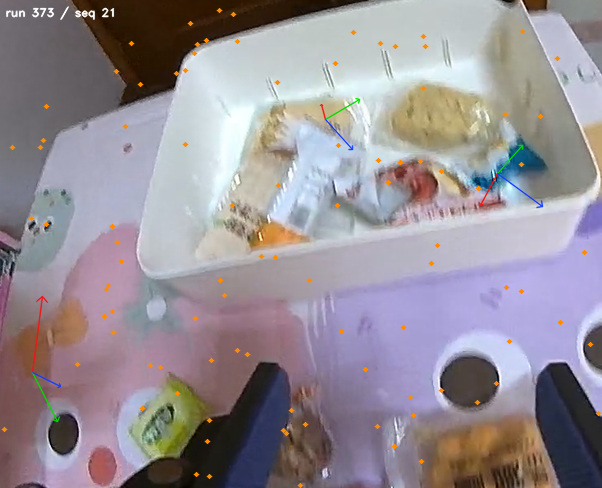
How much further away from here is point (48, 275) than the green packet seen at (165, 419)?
14.8 centimeters.
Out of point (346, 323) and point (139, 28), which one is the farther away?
Point (139, 28).
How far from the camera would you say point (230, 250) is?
40.1 centimeters.
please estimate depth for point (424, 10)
41.0 centimeters.
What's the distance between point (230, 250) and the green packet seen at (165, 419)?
14.3 centimeters.
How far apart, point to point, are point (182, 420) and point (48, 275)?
26.1 centimeters.
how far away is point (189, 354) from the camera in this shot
39.8 centimeters.
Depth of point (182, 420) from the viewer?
35.4 centimeters.
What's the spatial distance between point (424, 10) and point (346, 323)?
28.4 centimeters.
